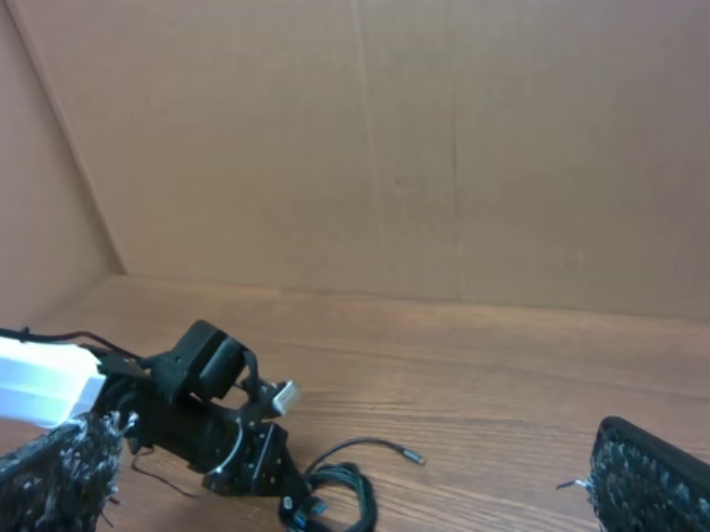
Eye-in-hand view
How far back from the lens is the spot at pixel (577, 138)? [cm] Number only.
Answer: 67.4
Looking at this photo, what's the depth of the spot at pixel (647, 163)? [cm] Number only.
Answer: 65.9
Which of the spot at pixel (692, 433) or the spot at pixel (37, 93) is the shorter distance from the camera?
Answer: spot at pixel (692, 433)
Find the depth of the spot at pixel (187, 299). [cm] Number only.
Answer: 105.4
Could you estimate how far the spot at pixel (95, 206) is from the camera? [cm] Number only.
Answer: 112.0
Give the depth of the spot at pixel (531, 334) relative to the camera. [cm] Number only.
Answer: 77.5
